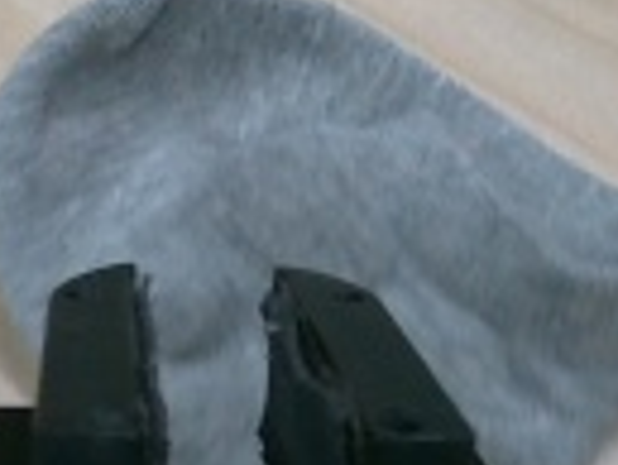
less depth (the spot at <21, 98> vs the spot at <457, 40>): spot at <21, 98>
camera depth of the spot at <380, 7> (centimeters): 18.5
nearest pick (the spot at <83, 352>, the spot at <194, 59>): spot at <83, 352>
